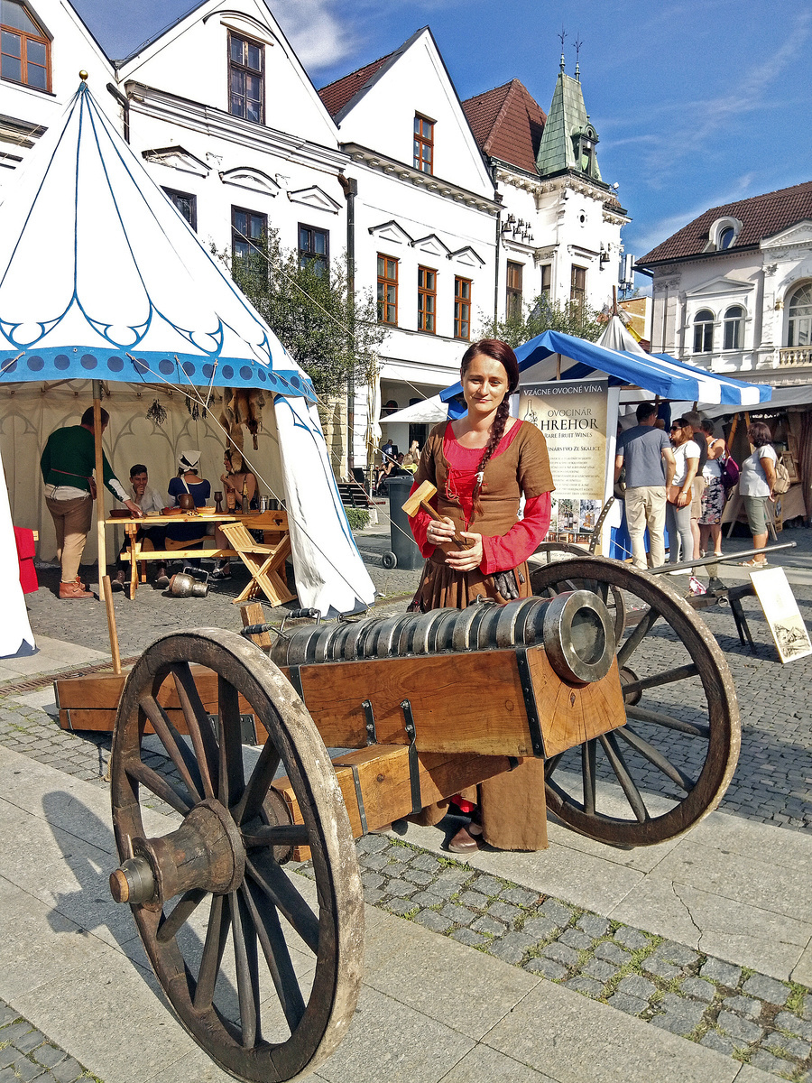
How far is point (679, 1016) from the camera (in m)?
2.154
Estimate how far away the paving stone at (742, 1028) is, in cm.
210.5
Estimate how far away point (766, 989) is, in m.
2.258
